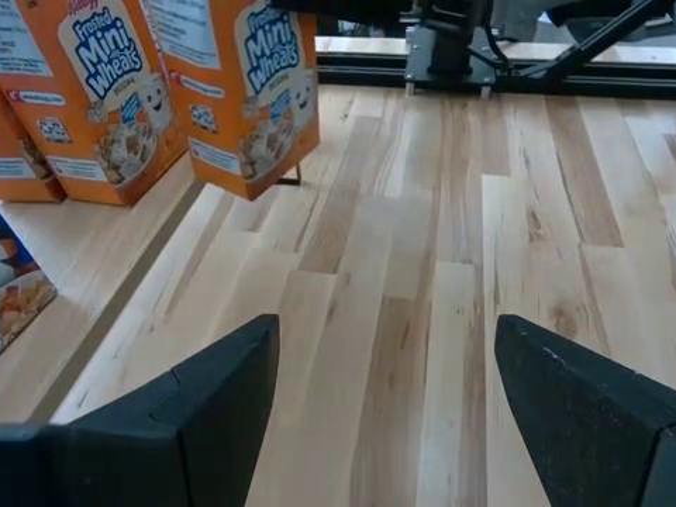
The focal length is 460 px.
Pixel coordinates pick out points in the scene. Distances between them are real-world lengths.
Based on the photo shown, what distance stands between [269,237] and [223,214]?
67mm

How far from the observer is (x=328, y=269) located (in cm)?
42.8

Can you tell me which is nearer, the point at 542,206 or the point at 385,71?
the point at 542,206

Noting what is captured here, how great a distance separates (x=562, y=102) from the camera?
0.622 metres

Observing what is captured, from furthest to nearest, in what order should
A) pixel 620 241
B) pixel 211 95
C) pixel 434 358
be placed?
1. pixel 620 241
2. pixel 434 358
3. pixel 211 95

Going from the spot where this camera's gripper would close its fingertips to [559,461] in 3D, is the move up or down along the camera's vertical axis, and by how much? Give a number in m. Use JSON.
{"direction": "down", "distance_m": 0.017}

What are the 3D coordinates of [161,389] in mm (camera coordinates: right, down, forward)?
(-27, 21, 69)

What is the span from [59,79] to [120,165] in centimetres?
5.3

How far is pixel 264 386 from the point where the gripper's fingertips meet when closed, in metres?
0.033

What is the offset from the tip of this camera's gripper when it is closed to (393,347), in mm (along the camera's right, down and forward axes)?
(31, 55, 256)

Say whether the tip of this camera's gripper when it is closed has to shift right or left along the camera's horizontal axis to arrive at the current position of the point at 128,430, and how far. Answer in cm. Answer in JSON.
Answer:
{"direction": "left", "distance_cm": 4.0}

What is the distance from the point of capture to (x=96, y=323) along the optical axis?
0.215 metres

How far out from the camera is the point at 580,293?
389 millimetres

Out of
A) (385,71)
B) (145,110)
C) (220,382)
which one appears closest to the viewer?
(220,382)

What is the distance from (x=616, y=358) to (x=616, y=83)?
0.451 metres

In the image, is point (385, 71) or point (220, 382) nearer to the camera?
point (220, 382)

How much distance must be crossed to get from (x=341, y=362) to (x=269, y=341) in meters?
0.273

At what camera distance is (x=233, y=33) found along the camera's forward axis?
203 mm

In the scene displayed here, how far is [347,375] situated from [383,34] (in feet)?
2.263

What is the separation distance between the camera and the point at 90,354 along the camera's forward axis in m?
0.214

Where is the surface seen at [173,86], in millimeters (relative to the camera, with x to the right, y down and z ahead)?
(-82, -83, 230)

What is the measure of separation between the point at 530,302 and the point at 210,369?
1.192 ft

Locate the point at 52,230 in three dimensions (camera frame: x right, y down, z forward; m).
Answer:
(-0.161, -0.013, 0.261)

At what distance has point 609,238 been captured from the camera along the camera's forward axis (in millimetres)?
434

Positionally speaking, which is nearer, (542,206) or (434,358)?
(434,358)

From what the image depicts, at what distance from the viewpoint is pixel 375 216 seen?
478 millimetres

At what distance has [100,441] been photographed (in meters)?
0.044
